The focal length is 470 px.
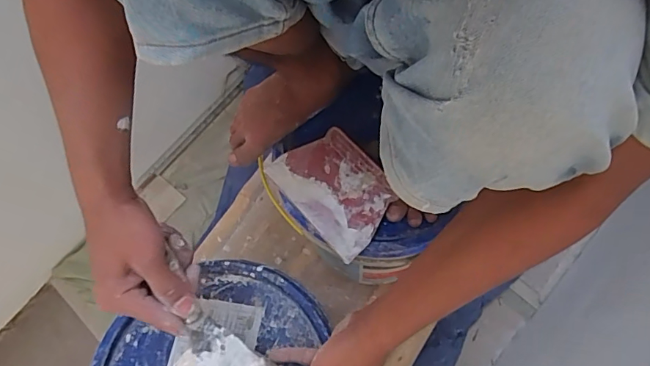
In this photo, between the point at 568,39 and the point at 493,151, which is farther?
the point at 493,151

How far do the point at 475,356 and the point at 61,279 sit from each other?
63.38 inches

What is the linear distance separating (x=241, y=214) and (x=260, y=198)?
53mm

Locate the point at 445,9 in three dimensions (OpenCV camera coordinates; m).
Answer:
(0.060, -0.087, 0.234)

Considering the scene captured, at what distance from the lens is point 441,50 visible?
0.776 ft

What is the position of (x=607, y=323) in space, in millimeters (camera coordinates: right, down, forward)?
(681, 339, 1111)

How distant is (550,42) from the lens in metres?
0.209

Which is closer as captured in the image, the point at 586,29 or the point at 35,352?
the point at 586,29

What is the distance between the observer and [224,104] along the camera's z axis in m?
2.116

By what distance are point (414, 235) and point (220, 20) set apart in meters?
0.383

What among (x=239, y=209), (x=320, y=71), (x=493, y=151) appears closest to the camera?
(x=493, y=151)

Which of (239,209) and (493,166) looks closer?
(493,166)

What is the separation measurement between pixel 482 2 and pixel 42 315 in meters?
2.133

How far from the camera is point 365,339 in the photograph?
0.436m

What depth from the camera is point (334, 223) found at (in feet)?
1.992

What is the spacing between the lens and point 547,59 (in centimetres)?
21.0

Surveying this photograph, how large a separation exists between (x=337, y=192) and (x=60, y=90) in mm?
334

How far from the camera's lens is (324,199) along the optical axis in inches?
24.34

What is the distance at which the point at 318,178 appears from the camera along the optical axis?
2.062 ft

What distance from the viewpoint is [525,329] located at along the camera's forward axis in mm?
1679

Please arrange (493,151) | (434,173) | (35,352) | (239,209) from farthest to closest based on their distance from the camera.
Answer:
(35,352)
(239,209)
(434,173)
(493,151)

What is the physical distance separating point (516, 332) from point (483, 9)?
172.5cm

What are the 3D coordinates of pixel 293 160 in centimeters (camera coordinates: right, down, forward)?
(-4.3, -3.0, 64.0)
